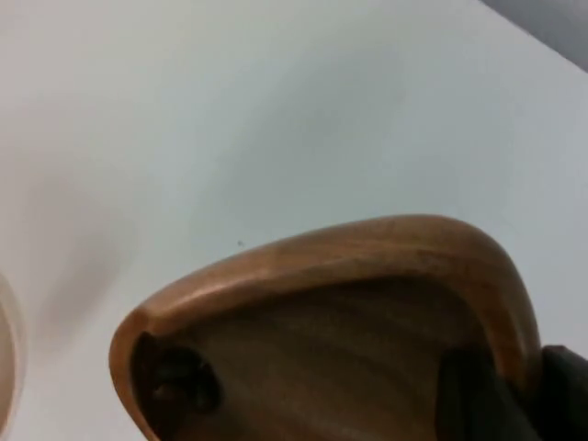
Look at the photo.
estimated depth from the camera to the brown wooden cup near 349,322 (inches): 4
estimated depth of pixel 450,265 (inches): 4
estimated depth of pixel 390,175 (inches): 17
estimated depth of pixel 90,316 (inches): 16
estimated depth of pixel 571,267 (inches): 17
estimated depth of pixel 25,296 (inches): 16
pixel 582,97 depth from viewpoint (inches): 18
